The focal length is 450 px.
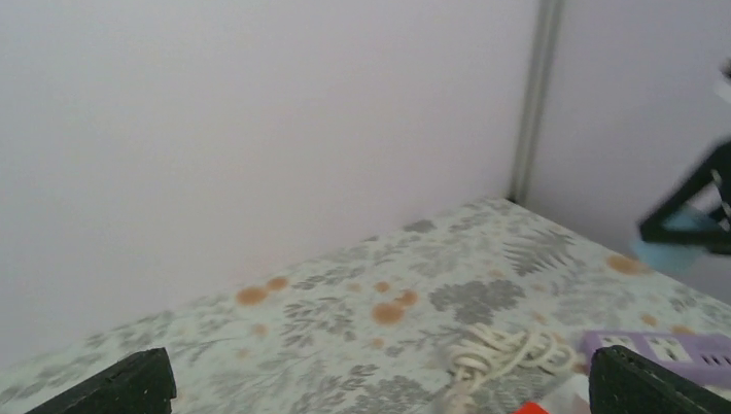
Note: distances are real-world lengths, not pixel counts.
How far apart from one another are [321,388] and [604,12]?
656 mm

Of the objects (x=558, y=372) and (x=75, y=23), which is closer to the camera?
(x=75, y=23)

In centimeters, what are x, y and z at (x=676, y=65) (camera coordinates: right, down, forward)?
(42.6, -19.3, 60.1)

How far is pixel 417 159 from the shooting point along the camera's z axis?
2.299 ft

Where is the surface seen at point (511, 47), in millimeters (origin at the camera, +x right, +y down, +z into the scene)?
(235, -256, 717)

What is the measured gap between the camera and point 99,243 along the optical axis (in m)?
0.480

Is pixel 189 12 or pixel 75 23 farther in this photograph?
pixel 189 12

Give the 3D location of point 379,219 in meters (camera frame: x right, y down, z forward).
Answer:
(0.022, 0.021, 0.710)

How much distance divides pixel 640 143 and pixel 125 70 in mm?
689

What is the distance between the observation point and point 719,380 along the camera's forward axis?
43.6 centimetres

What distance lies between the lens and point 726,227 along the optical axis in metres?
0.259

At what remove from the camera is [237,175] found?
0.540m

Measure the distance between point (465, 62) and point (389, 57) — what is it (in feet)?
0.484

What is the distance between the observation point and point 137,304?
534 millimetres

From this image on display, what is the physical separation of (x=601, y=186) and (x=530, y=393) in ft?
1.405

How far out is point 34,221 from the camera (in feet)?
1.433

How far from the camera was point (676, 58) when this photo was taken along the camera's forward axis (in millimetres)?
599

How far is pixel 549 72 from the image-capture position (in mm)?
757

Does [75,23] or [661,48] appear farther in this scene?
[661,48]

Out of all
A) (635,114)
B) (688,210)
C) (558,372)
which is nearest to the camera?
(688,210)

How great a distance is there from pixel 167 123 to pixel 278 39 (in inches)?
5.97

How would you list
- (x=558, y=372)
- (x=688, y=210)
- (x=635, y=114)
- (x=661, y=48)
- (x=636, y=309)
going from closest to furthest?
(x=688, y=210) → (x=558, y=372) → (x=636, y=309) → (x=661, y=48) → (x=635, y=114)

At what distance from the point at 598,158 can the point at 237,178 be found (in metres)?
0.571
